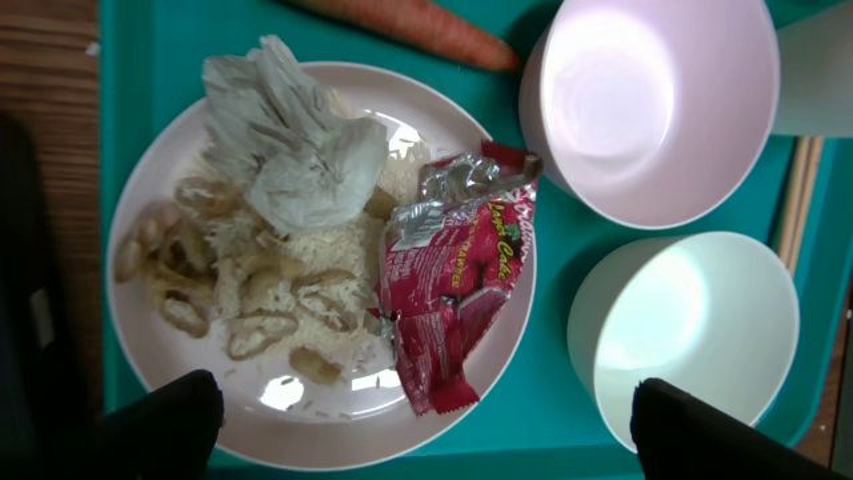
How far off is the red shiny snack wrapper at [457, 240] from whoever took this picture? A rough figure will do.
Roughly 18 centimeters from the viewpoint.

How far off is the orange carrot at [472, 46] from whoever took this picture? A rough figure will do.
Roughly 19 centimeters from the viewpoint.

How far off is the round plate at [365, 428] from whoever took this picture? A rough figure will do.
Roughly 22 centimeters from the viewpoint.

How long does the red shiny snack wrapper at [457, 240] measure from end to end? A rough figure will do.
It comes to about 12 centimeters.

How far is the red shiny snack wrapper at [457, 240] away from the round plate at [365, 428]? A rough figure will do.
The distance is about 11 centimeters.

